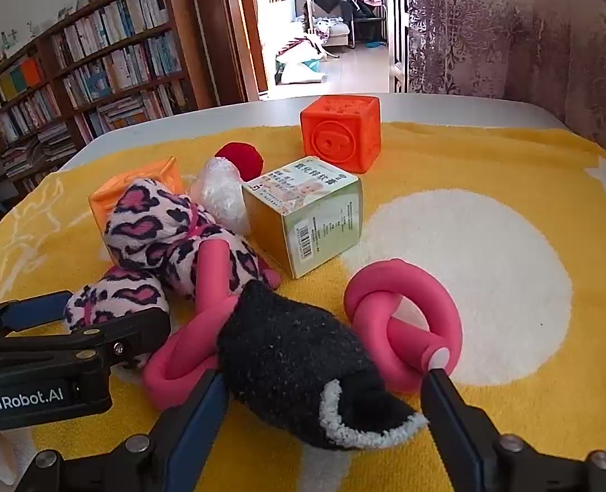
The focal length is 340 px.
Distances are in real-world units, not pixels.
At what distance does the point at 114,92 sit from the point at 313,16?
120.00 inches

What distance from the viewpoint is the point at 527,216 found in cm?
20.8

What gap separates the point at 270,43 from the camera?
8.783 ft

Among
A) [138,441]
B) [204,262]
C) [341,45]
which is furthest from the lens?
[341,45]

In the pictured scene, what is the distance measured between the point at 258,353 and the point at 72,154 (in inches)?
83.52

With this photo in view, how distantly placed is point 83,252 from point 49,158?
2053mm

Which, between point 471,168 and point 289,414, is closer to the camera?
point 289,414

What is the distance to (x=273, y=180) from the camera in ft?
0.63

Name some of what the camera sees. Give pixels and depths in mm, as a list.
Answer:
- table (442, 103): 410 mm
- pink knotted foam tube (403, 329): 133 mm
- yellow towel (470, 251): 191 mm
- small carton (311, 217): 174 mm
- black sock (297, 362): 100 mm
- smaller orange cube (342, 131): 259 mm

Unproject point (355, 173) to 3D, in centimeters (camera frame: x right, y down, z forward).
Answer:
(4.3, -6.0, 27.6)

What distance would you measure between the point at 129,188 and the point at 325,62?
377.7 centimetres

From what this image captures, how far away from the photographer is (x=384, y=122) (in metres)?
0.35

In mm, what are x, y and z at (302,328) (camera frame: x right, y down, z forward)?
(0, 27, 109)

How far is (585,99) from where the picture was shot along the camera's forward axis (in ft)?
0.94

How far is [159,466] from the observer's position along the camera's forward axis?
0.06 metres

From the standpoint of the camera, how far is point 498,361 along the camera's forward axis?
13.4 cm

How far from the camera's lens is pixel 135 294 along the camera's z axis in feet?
0.50
